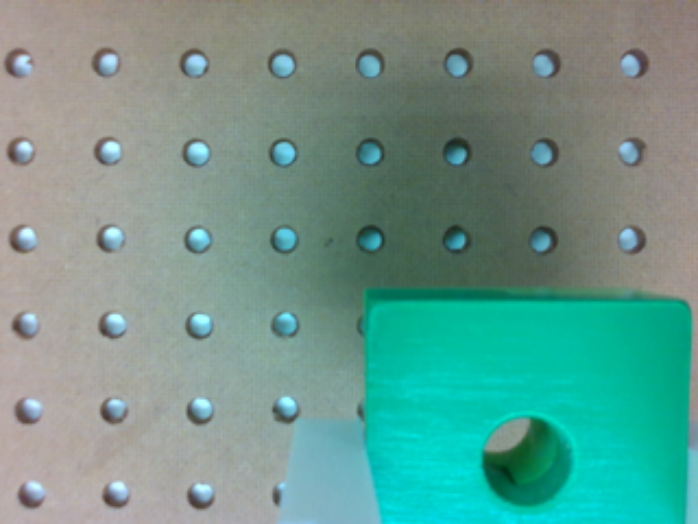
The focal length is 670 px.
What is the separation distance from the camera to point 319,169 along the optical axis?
0.194 meters

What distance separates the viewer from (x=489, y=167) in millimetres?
194

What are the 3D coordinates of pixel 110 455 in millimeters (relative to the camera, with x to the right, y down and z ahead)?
(-71, 57, 199)

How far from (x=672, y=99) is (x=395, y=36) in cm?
8.1

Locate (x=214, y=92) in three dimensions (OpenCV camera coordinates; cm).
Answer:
(-3.9, -4.8, 19.3)

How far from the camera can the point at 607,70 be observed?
0.193m

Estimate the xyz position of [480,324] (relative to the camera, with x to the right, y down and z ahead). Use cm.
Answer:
(2.2, 1.1, 11.6)

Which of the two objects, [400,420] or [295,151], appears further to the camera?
[295,151]

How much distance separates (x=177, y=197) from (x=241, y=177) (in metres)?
0.019

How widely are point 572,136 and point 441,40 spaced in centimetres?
4.7

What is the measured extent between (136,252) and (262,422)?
62mm

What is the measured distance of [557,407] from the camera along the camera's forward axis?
11.7cm

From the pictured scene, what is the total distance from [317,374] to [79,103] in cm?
10.4

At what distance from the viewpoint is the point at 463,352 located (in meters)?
0.116

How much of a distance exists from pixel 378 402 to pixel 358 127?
99 millimetres

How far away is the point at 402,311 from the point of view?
0.116 meters

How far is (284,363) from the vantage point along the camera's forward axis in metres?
0.197

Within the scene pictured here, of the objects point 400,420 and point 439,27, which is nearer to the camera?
point 400,420

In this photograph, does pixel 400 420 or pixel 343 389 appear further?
pixel 343 389

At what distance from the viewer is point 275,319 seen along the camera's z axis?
0.649 ft

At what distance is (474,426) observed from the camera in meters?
0.117
